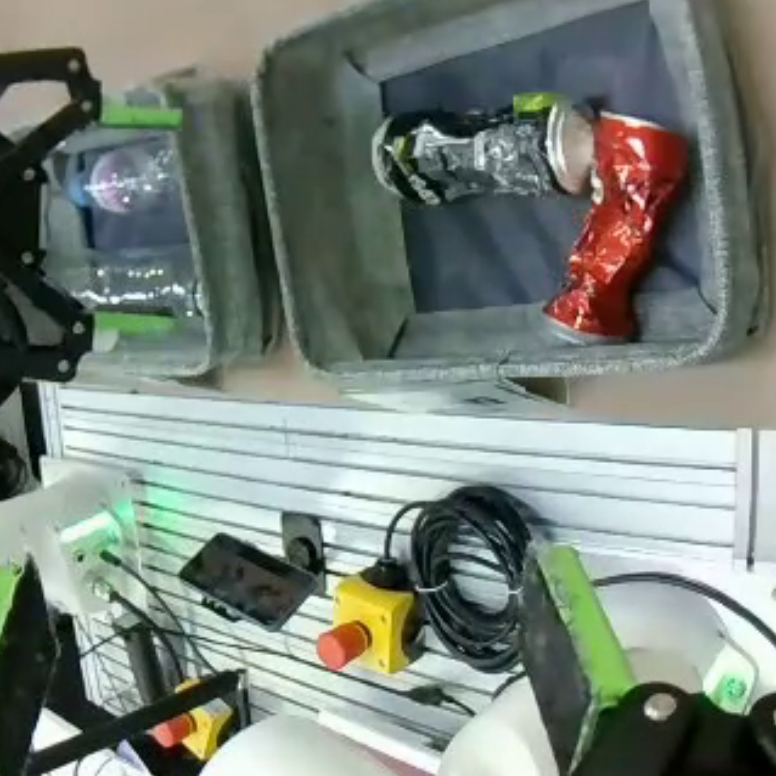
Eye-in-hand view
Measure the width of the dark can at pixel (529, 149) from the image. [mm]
47 millimeters.
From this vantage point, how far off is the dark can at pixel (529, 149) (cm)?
45.9 centimeters.
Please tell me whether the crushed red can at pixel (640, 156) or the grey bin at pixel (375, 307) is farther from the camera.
The grey bin.
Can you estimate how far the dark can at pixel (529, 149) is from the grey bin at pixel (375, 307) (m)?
0.177 meters.
